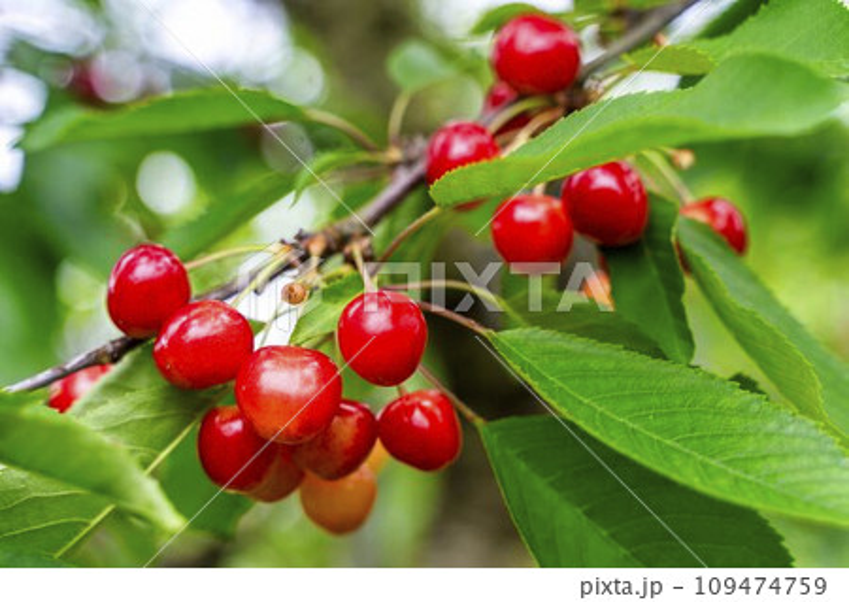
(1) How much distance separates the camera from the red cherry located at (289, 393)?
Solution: 263 millimeters.
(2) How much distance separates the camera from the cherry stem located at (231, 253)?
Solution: 311 millimeters.
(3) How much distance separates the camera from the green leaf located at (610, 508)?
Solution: 281 millimeters.
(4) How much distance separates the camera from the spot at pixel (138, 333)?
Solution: 295 millimeters.
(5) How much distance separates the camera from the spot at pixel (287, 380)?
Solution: 264 millimeters.
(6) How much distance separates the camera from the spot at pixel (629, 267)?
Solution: 325 millimeters.
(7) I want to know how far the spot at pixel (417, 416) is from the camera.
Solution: 299 millimeters.
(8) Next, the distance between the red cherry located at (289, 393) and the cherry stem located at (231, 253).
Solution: 59 millimeters.
